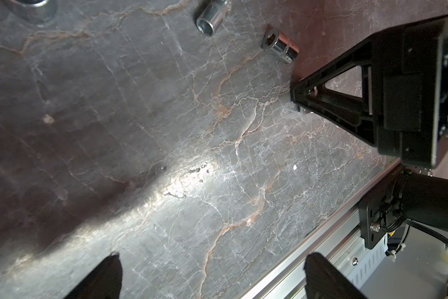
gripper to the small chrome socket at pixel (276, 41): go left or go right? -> right
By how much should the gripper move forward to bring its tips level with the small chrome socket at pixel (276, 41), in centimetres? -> 12
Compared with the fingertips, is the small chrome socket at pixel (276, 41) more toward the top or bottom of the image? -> top
